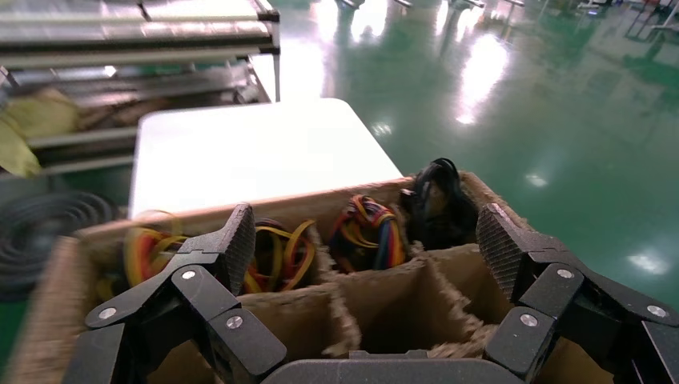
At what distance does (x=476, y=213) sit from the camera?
1.190 feet

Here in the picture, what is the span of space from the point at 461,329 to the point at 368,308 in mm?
88

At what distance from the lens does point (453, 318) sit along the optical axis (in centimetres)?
28.1

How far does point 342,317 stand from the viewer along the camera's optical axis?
0.28m

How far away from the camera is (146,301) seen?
90 millimetres

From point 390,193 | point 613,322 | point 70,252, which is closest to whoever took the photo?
point 613,322

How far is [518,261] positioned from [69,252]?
0.31 metres

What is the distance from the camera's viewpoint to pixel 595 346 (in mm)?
93

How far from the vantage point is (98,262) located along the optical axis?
28.7cm

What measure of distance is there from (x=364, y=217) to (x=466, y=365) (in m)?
0.27

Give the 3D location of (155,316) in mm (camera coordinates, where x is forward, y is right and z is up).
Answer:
(89, -48, -31)

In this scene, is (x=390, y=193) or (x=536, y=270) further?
(x=390, y=193)

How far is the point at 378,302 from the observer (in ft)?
1.07

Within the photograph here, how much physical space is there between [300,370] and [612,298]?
0.269 ft

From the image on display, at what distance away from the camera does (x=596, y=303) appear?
0.09 meters

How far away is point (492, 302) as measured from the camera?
0.38 meters

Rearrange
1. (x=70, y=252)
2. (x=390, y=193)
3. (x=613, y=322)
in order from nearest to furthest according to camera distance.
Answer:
(x=613, y=322) < (x=70, y=252) < (x=390, y=193)

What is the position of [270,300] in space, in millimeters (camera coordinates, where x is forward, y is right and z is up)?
(276, -57, -83)

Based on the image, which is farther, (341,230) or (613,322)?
(341,230)

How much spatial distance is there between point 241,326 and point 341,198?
282 millimetres

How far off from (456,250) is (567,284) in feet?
0.81

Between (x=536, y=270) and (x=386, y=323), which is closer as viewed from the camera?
(x=536, y=270)

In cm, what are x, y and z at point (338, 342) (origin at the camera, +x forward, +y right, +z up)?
(27.9, -0.3, -11.7)
